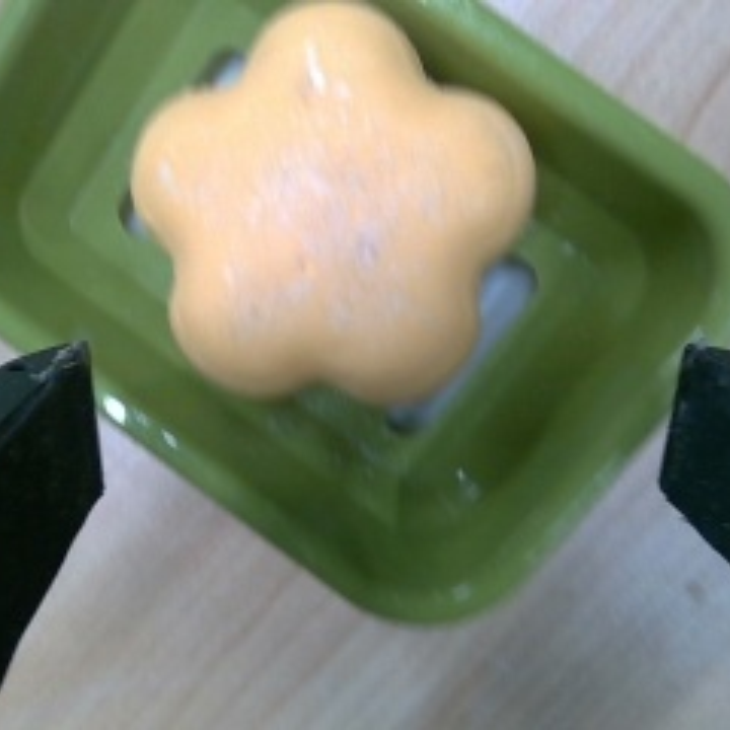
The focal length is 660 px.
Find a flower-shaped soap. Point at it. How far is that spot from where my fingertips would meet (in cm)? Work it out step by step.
Where the fingertips would meet: pixel (372, 377), depth ≈ 11.2 cm
Flower-shaped soap: pixel (333, 184), depth ≈ 9.6 cm
Forward = object depth - fingertip depth = 9.6 - 11.2 = -1.6 cm
Right of the fingertips ≈ -0.7 cm
Down from the fingertips ≈ -2.8 cm
Straight-line distance = √(forward² + right² + down²) = √((-1.6)² + (-0.7)² + (-2.8)²) = 3.3 cm
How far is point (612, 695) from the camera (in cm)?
14.9
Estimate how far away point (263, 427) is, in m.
0.133
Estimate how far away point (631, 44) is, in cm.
13.0
